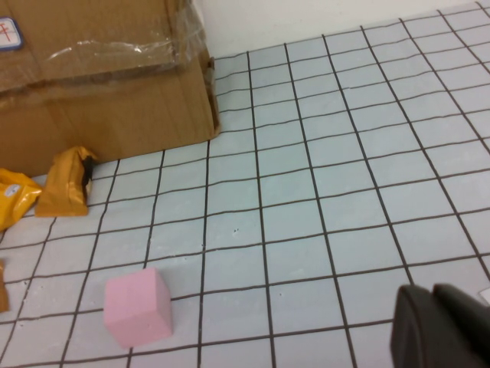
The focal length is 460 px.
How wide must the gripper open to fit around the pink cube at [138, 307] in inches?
approx. 2.1 inches
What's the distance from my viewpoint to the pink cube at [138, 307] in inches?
approx. 12.7 inches
